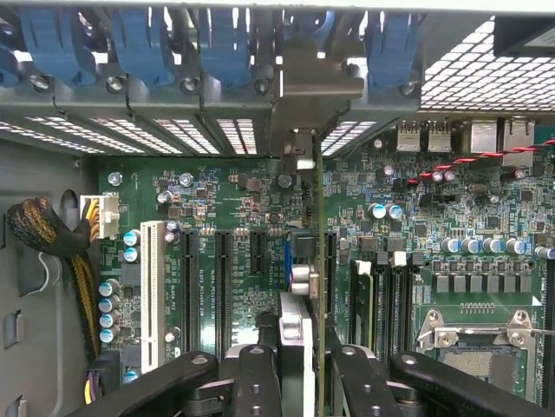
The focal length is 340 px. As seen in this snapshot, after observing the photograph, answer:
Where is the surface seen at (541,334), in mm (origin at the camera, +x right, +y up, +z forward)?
(159, -73, 202)

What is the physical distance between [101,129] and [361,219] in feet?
0.476

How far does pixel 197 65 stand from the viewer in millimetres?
92

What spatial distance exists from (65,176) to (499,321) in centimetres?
26.7

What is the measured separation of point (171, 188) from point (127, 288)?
0.065m

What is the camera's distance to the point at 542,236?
209 millimetres

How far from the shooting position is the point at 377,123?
0.114 metres

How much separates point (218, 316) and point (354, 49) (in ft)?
0.541

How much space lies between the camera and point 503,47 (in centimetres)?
7.8

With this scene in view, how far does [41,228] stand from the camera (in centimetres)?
13.5

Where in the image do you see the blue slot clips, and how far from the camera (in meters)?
(220, 43), 0.080 meters

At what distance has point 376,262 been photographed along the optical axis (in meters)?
0.189

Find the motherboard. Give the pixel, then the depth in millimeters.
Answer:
[226, 261], 204 millimeters

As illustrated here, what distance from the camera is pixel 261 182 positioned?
0.203m

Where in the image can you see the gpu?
(297, 291)

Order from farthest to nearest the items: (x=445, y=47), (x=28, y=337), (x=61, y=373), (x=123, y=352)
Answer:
1. (x=123, y=352)
2. (x=61, y=373)
3. (x=28, y=337)
4. (x=445, y=47)

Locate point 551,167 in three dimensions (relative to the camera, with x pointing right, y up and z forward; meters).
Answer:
(0.171, 0.028, 0.209)

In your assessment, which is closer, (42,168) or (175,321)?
(42,168)

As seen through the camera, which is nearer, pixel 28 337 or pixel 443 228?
pixel 28 337

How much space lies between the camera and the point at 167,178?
0.202m
